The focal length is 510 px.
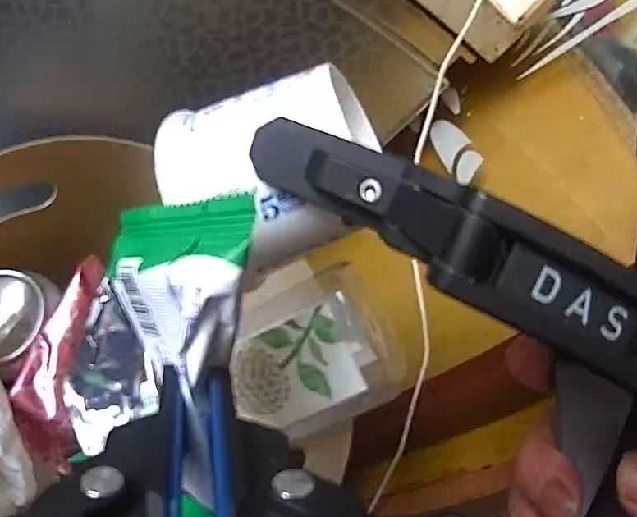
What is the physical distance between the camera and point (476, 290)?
8.8 centimetres

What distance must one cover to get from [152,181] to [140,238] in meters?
0.142

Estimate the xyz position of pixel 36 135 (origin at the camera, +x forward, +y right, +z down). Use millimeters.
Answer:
(402, -252, -116)

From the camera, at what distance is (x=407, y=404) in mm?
362

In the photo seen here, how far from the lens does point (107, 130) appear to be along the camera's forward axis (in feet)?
1.353

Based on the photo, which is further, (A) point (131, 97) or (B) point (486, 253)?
(A) point (131, 97)

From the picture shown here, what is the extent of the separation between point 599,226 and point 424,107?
0.620 ft

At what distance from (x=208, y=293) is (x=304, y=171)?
1.47 inches

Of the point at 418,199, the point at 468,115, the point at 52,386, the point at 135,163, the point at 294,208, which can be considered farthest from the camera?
the point at 468,115

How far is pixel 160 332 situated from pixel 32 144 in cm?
14.1

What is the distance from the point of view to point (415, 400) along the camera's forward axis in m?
0.358

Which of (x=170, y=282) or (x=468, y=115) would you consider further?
(x=468, y=115)

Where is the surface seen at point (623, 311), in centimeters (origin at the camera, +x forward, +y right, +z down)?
(7.9, 5.6, 0.9)

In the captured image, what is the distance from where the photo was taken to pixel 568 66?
1.180 feet

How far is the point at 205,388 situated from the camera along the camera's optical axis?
0.110 meters

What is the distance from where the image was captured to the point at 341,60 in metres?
0.390

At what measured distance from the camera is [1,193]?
0.642ft

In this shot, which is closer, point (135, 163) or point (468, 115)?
point (135, 163)

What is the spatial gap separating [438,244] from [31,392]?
169 mm

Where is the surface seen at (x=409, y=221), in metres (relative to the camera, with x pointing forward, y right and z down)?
(0.109, 0.020, -0.008)

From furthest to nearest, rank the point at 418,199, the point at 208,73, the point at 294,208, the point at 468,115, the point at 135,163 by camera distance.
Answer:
the point at 468,115 → the point at 208,73 → the point at 135,163 → the point at 294,208 → the point at 418,199

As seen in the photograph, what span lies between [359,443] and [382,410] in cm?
3.5

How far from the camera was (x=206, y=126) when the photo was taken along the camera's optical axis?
0.459 feet
